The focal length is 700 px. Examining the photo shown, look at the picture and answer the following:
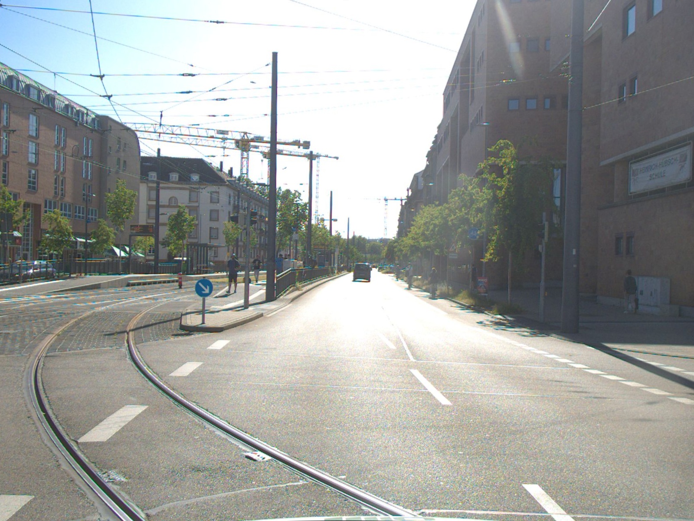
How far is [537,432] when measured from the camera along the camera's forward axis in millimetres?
7077

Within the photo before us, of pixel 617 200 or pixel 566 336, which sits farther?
pixel 617 200

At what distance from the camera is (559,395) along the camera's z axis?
9351mm

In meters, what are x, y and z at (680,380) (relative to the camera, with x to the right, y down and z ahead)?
(5.32, 1.83, 11.22)

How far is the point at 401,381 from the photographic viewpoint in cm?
1010

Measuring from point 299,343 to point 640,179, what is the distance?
21156 millimetres

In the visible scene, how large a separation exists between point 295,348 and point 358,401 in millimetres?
5832

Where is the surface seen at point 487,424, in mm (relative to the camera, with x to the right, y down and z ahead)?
(1476, 1642, 7383)

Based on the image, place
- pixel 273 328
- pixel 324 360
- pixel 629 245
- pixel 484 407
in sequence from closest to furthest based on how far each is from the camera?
pixel 484 407, pixel 324 360, pixel 273 328, pixel 629 245

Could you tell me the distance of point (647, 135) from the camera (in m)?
29.3

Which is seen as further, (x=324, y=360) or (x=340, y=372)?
(x=324, y=360)

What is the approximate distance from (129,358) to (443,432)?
22.6ft

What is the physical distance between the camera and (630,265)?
30.8m

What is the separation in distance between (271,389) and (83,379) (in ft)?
9.08

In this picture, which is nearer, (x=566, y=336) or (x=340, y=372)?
(x=340, y=372)

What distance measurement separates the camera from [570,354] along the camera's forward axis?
48.5ft

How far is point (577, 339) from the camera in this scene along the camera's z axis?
18.6 meters

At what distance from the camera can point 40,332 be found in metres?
16.0

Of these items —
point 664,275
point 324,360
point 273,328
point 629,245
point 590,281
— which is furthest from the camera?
point 590,281

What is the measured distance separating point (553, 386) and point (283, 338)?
23.6 ft

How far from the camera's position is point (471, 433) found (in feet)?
22.7

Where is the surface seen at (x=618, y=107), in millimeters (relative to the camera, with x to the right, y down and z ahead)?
(12524, -6705, 32345)

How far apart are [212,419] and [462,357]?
7.13 metres
